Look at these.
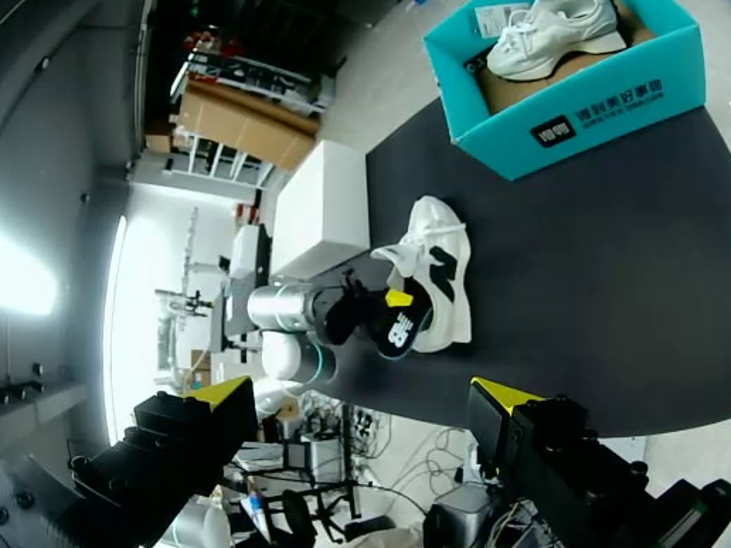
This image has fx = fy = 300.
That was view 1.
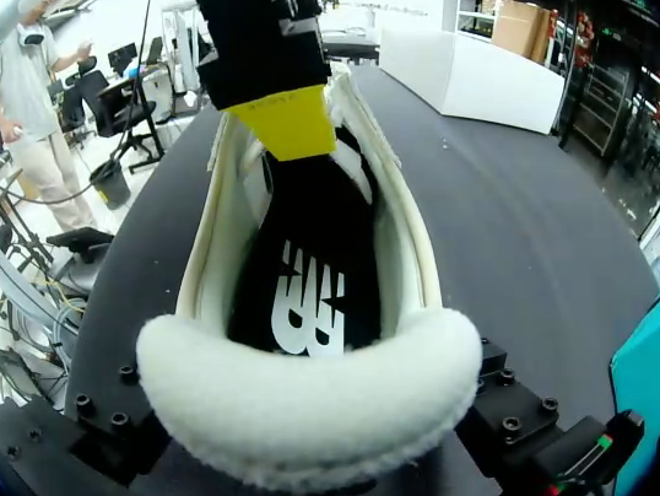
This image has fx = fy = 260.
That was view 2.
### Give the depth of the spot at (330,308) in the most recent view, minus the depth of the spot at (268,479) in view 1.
-2.07 m.

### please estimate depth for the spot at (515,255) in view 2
0.17 m.

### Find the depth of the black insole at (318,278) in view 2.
0.11 m.

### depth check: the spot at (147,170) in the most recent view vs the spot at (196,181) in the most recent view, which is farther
The spot at (147,170) in the most recent view.

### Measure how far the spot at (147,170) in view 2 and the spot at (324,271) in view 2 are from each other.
2.10 m.

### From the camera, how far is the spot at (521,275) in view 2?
0.16 m.

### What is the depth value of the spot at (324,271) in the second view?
0.12 m.

